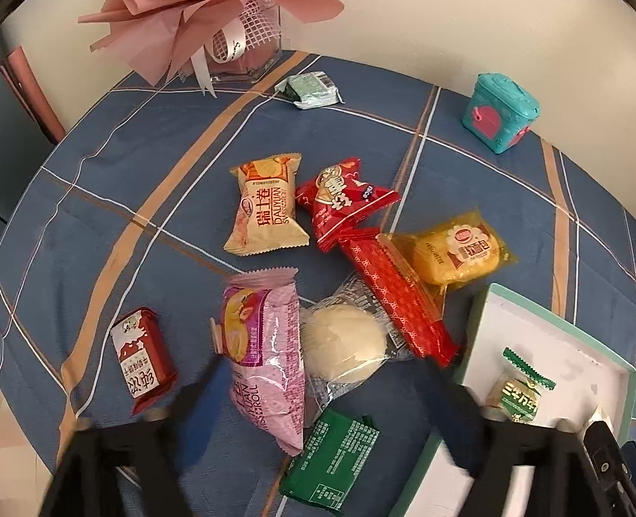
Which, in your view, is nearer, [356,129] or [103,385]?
[103,385]

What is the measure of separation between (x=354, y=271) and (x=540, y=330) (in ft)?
0.626

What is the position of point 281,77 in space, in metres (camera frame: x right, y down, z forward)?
(-0.055, -0.271, 0.347)

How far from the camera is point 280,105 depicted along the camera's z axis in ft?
1.014

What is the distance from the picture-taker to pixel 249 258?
225 millimetres

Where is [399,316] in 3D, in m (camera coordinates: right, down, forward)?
(0.053, 0.037, 0.170)

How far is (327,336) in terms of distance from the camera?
15.5 cm

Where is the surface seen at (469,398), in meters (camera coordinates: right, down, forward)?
(0.048, 0.043, 0.070)

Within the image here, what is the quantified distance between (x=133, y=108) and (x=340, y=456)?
1.793 feet

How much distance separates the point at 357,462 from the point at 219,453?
10.3cm

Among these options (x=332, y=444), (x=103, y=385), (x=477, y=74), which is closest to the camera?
(x=332, y=444)

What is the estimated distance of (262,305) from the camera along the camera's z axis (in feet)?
0.420

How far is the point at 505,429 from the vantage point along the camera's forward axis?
5.4 centimetres

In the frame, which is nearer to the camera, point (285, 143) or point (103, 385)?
point (103, 385)

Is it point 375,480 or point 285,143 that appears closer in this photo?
point 375,480

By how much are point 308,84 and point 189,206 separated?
0.671 feet

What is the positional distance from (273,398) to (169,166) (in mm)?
273

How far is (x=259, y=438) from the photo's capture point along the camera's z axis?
0.167m

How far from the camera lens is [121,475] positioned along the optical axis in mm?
138

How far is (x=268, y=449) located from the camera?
163mm

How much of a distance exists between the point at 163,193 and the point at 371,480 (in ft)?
1.071

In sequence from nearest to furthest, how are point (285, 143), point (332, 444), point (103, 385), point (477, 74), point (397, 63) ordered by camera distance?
point (332, 444) < point (103, 385) < point (285, 143) < point (477, 74) < point (397, 63)

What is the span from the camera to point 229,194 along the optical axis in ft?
0.831
